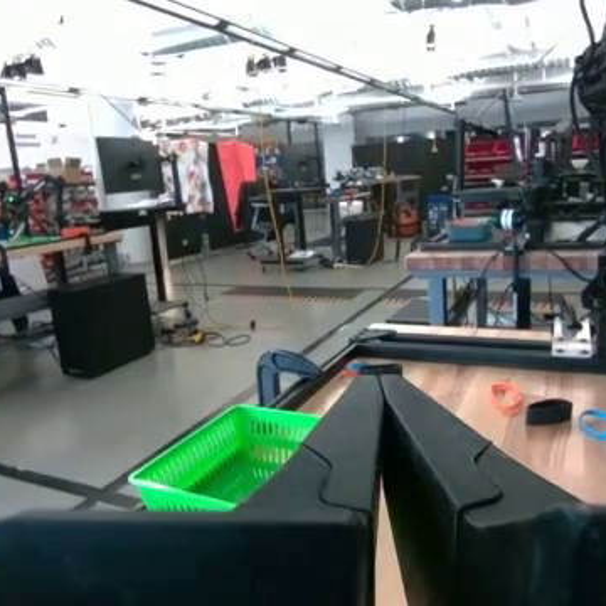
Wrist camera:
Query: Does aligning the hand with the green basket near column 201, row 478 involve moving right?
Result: no
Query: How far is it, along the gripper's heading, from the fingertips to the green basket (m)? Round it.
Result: 0.31 meters
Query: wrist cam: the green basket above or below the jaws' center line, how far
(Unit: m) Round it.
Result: down by 0.26 meters
